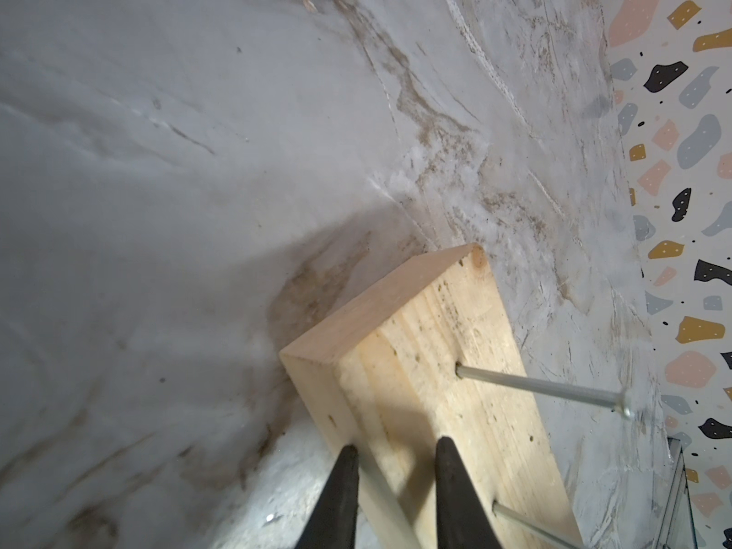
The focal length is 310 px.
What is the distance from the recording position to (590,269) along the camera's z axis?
28.9cm

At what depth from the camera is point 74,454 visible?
0.077m

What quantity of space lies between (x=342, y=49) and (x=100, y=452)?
0.503ft

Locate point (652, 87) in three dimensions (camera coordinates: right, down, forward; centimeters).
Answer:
(40.2, -24.5, 41.7)

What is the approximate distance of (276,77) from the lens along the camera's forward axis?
4.60 inches

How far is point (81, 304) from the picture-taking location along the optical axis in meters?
0.081

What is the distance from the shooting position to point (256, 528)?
0.319ft

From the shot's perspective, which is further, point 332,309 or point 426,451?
point 332,309

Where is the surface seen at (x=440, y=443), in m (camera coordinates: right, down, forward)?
(0.022, 0.047, 0.088)

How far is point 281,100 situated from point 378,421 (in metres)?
0.108

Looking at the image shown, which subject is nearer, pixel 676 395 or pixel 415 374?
pixel 415 374

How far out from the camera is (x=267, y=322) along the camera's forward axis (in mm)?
106

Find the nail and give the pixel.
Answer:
(541, 386)

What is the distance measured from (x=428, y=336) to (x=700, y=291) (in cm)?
56.5

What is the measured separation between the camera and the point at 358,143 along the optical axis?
0.136 metres

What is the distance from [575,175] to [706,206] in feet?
0.951

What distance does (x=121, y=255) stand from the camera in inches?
3.39

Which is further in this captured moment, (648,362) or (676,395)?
(676,395)
